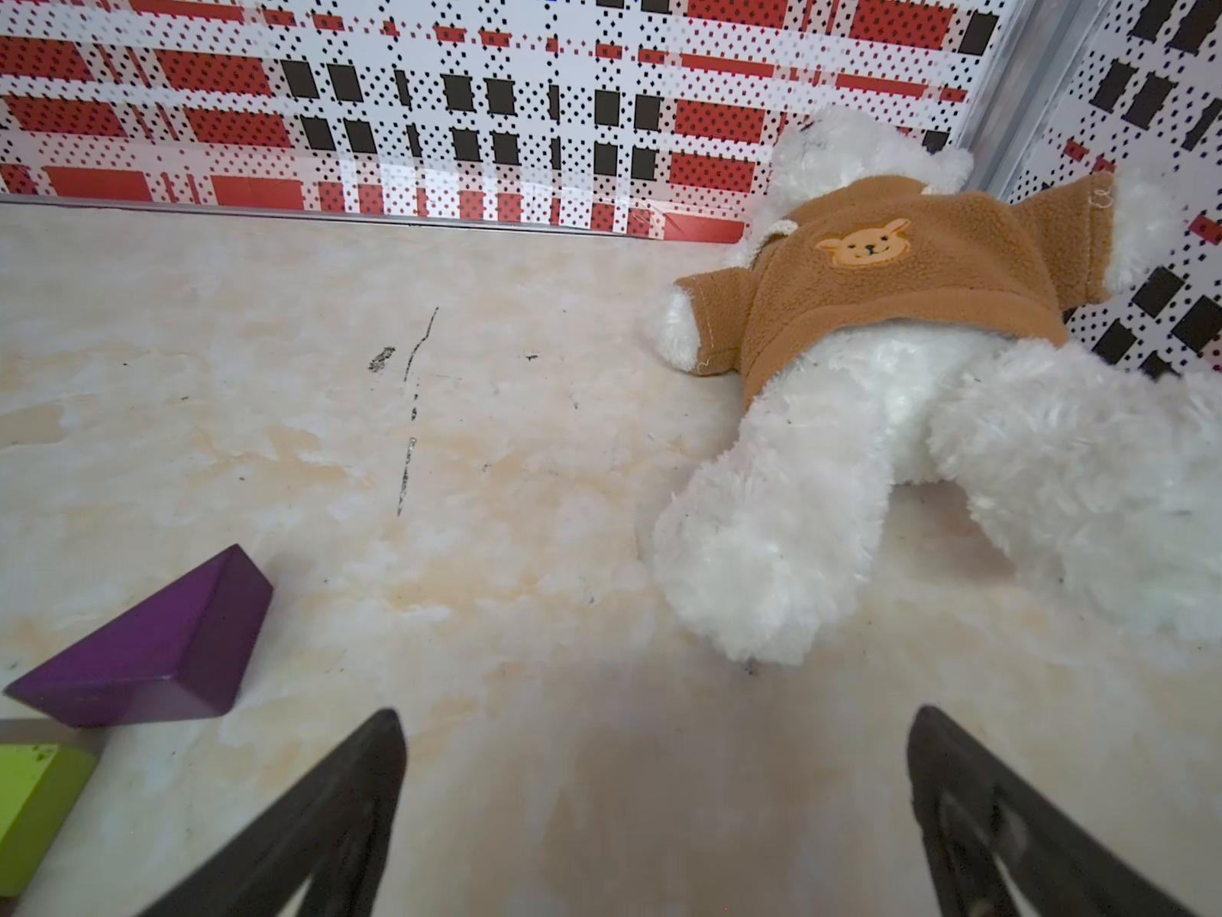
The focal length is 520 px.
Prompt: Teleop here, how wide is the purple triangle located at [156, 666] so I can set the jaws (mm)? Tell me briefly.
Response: I'd estimate 34 millimeters.

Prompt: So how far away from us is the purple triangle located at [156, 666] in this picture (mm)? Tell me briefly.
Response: Approximately 141 millimeters.

